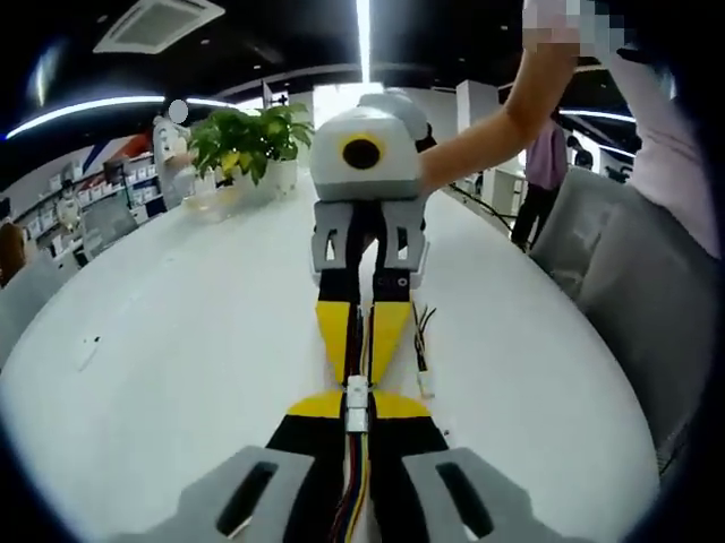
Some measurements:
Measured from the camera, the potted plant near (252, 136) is 48.2 centimeters away.
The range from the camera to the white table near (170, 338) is 17.5 centimeters.
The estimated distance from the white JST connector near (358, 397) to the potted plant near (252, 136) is 63.0 centimeters.
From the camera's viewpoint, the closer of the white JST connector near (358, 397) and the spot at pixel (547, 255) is the white JST connector near (358, 397).
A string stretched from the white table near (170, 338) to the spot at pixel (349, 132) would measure 23.8 centimeters.
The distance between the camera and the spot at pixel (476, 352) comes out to 16.4 centimeters.
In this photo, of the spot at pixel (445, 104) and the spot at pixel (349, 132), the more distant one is the spot at pixel (445, 104).
